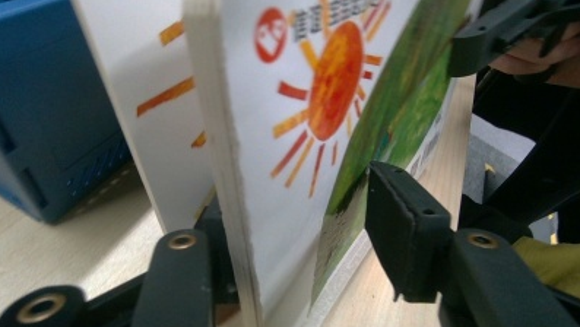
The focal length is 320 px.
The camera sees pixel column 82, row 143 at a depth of 114 mm.
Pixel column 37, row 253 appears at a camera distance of 119 mm.
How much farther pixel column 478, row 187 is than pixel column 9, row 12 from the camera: 1394 mm.
